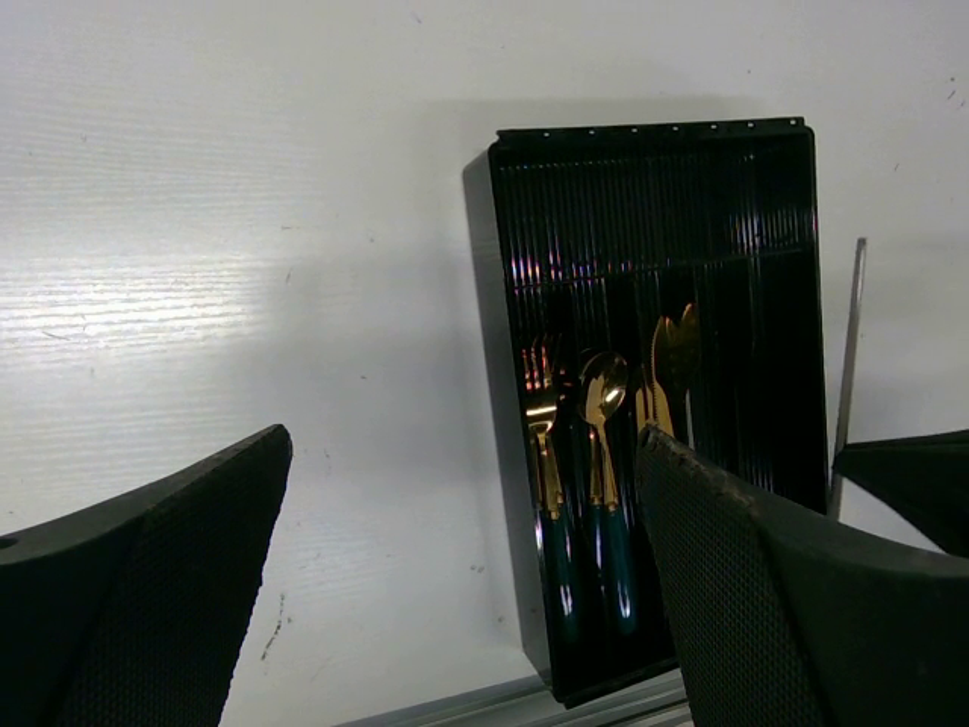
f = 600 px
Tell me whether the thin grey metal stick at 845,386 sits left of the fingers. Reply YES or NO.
NO
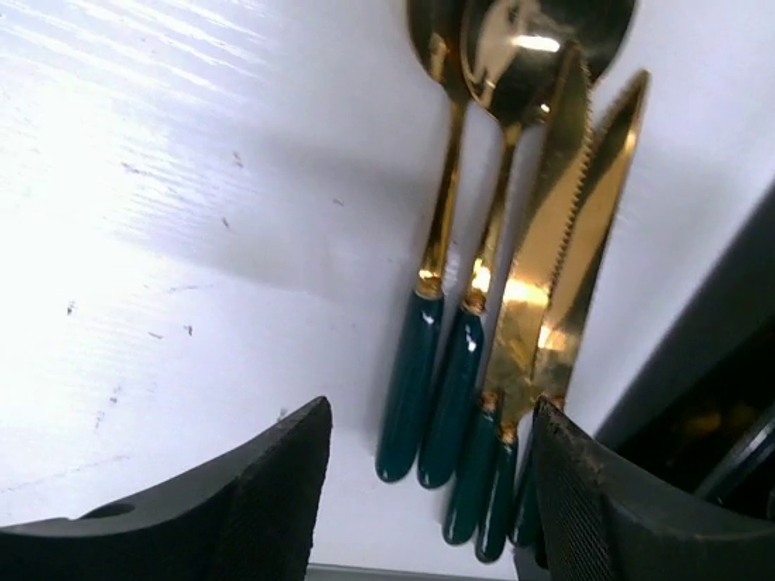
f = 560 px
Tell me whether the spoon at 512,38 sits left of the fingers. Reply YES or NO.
NO
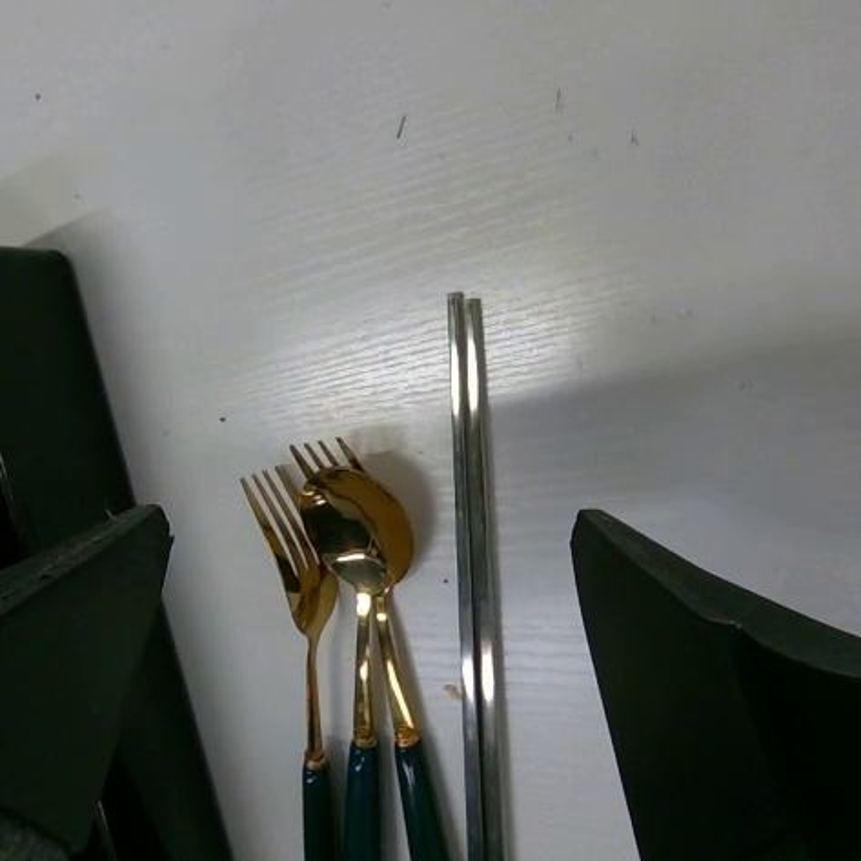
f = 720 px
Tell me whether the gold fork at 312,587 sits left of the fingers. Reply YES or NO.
YES
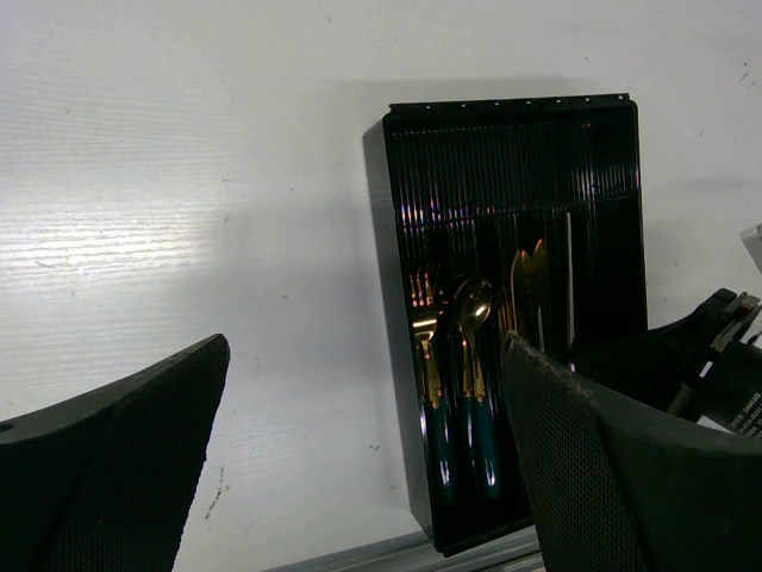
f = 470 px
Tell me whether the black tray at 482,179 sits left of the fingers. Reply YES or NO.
NO
